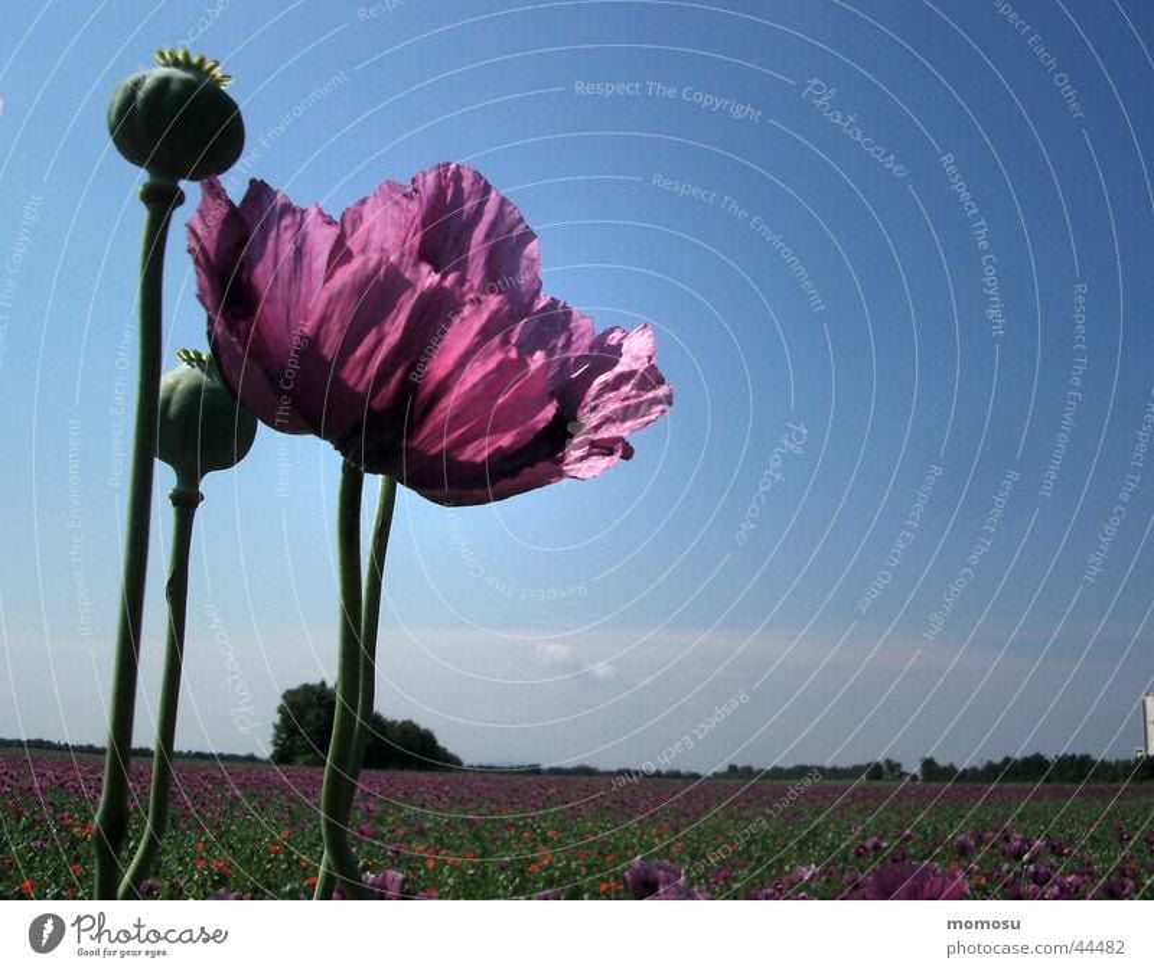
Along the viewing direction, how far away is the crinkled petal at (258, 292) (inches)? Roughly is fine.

15 inches

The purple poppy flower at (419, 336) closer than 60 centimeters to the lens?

yes

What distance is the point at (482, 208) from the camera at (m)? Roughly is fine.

0.40 meters

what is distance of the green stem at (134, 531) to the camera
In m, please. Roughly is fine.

0.37 meters

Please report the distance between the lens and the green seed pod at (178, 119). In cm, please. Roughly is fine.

38 centimeters

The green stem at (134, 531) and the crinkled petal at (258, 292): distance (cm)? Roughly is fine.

6 centimeters

